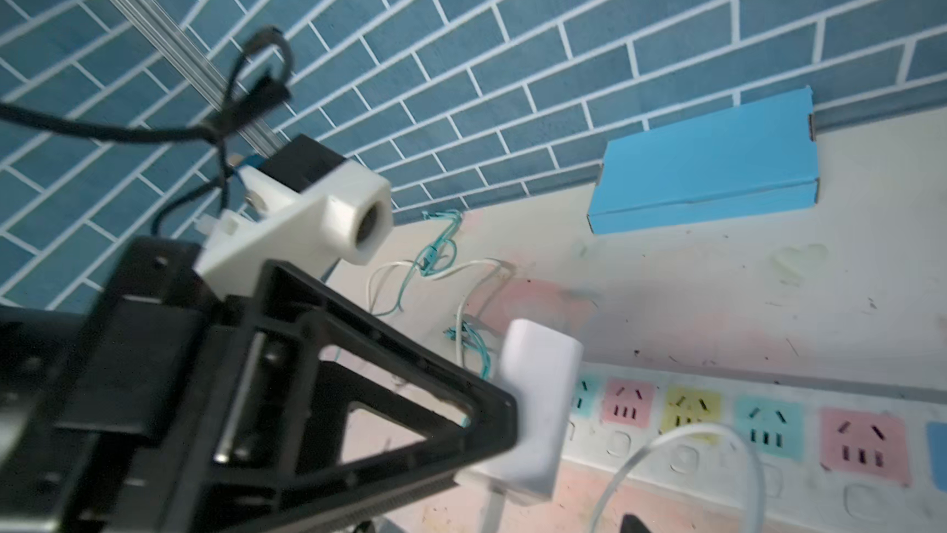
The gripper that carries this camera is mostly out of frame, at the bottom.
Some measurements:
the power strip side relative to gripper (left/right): right
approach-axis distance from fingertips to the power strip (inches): 3.2
